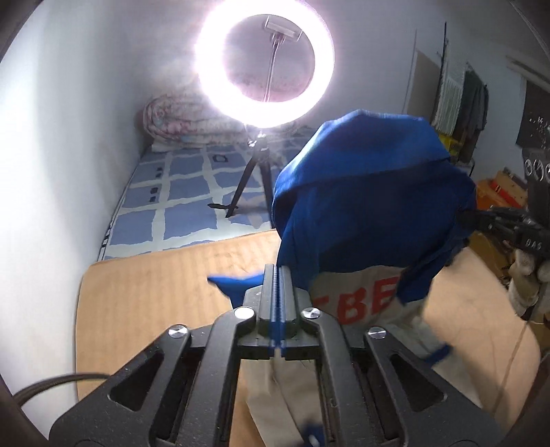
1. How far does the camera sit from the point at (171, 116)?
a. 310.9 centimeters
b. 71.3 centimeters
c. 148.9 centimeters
b
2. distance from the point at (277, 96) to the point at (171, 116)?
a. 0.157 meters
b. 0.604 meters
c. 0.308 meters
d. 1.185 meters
b
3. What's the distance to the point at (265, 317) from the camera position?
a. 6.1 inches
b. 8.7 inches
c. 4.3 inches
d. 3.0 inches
d
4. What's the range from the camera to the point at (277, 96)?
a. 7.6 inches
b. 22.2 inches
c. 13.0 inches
c
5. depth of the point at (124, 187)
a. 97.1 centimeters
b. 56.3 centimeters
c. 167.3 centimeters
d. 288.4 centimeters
b
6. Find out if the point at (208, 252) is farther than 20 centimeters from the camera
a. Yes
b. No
a
